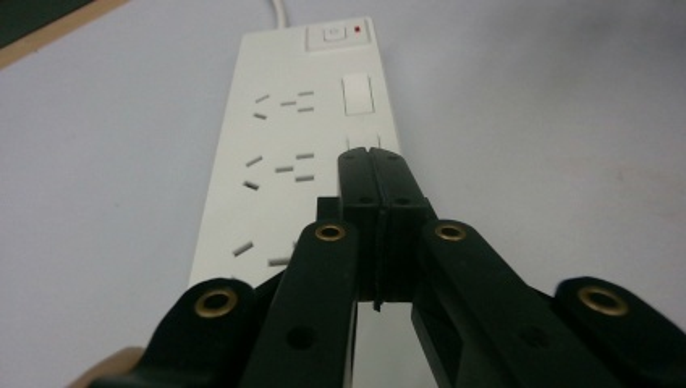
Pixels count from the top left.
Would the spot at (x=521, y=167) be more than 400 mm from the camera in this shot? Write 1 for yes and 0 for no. 0
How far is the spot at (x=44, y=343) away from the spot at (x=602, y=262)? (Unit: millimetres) About 233 mm.
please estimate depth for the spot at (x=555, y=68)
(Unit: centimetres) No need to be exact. Close to 21 cm.
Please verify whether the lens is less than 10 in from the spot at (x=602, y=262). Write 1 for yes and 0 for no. 1
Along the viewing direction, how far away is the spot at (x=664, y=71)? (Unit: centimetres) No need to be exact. 20 cm or so.
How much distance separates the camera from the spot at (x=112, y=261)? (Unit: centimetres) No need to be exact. The camera is 17 cm from the spot at (x=112, y=261).
